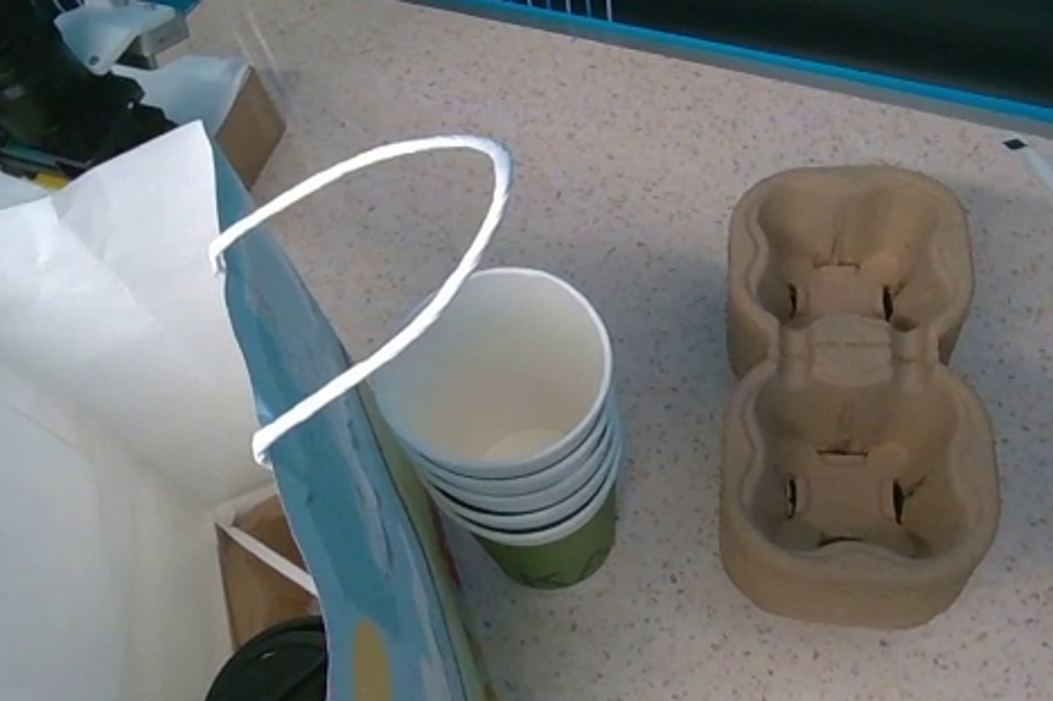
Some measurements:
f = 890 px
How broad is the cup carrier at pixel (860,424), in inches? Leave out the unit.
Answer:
4
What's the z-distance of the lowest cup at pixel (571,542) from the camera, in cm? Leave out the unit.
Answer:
38
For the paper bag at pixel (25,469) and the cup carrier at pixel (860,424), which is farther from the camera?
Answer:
cup carrier
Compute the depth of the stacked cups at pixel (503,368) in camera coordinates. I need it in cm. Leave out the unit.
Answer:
39
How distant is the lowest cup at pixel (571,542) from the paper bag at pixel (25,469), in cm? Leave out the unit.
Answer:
21
